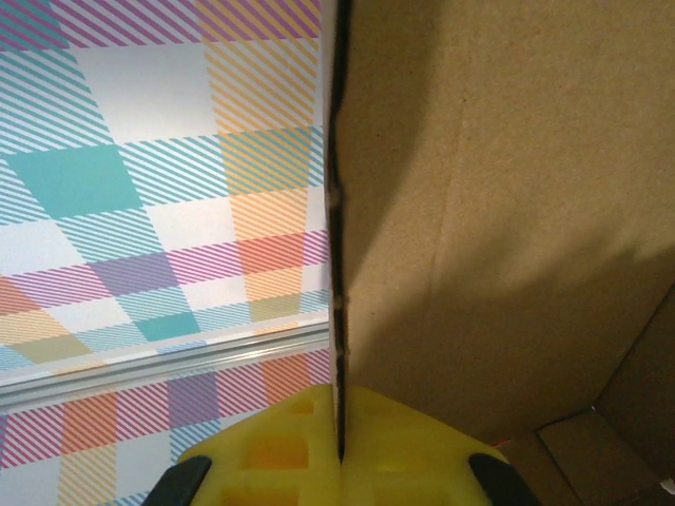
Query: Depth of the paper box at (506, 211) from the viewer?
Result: approx. 4.9in
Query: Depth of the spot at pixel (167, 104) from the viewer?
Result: approx. 13.3in
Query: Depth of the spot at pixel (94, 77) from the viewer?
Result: approx. 12.0in
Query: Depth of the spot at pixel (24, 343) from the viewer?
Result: approx. 23.8in
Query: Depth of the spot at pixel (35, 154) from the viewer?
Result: approx. 13.7in
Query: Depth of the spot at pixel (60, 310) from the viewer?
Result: approx. 21.9in
